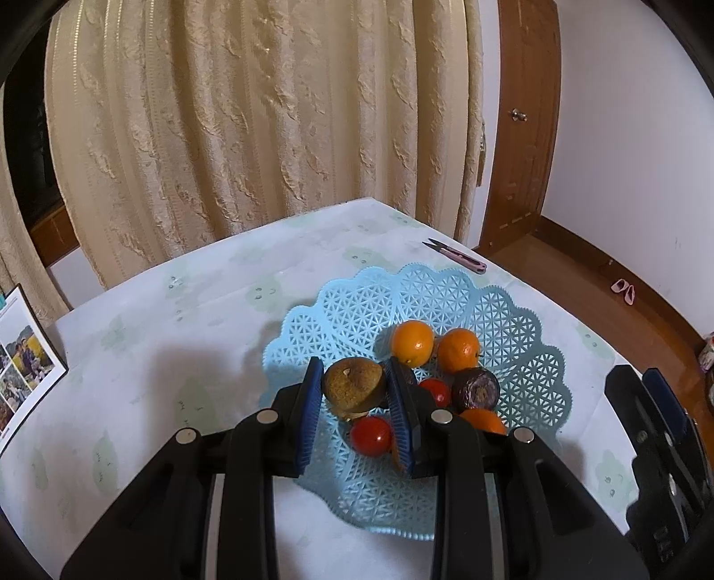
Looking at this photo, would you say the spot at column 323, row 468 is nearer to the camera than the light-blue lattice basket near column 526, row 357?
yes
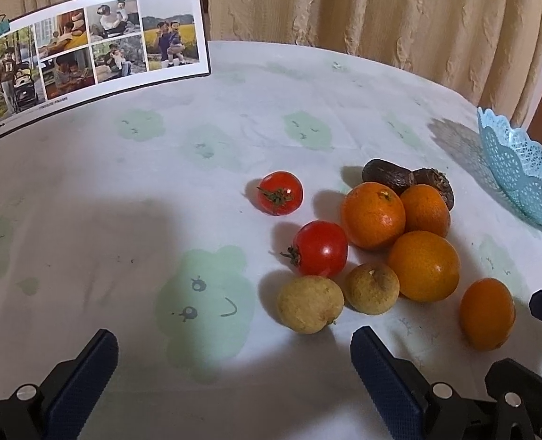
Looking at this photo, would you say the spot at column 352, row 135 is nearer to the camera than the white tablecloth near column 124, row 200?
no
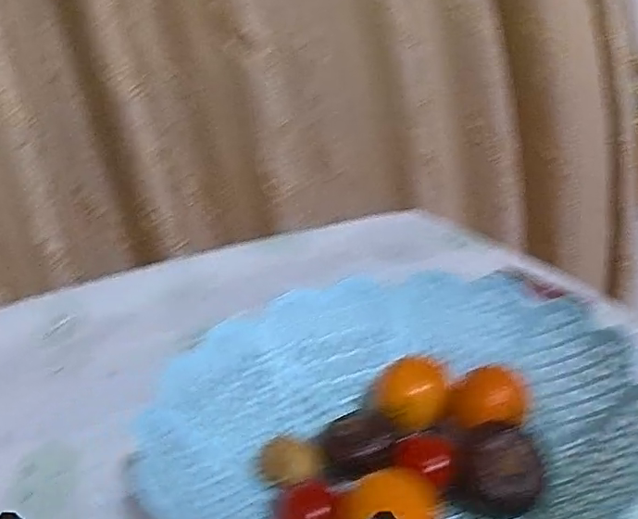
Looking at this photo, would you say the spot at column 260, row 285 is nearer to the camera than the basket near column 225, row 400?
no
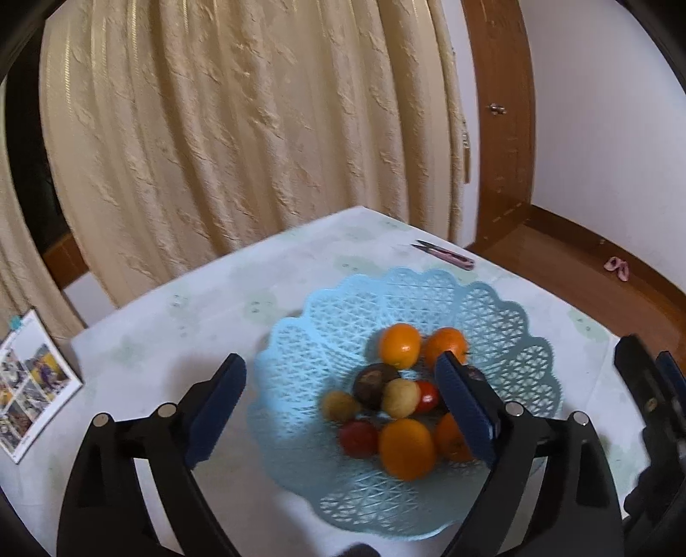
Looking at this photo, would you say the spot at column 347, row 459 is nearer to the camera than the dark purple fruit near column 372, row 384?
yes
